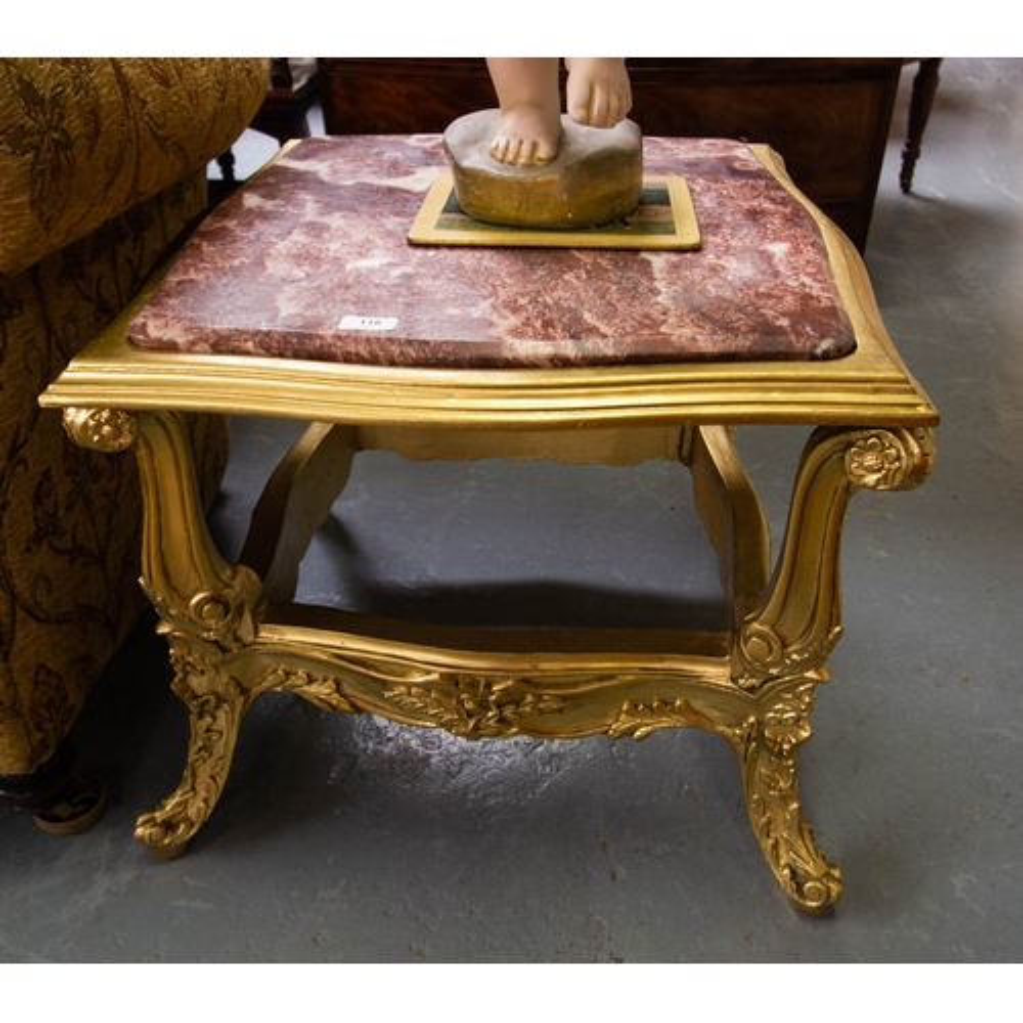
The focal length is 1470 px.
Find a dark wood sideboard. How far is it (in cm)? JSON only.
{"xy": [672, 103], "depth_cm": 191.7}
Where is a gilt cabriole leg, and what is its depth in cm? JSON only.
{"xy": [805, 641], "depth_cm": 106.1}
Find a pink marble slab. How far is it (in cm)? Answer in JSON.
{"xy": [492, 301], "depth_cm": 99.3}
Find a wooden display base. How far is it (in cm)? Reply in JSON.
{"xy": [623, 234], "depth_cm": 106.9}
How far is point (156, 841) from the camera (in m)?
1.189
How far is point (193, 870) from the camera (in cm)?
119.8
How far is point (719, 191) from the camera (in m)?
1.154
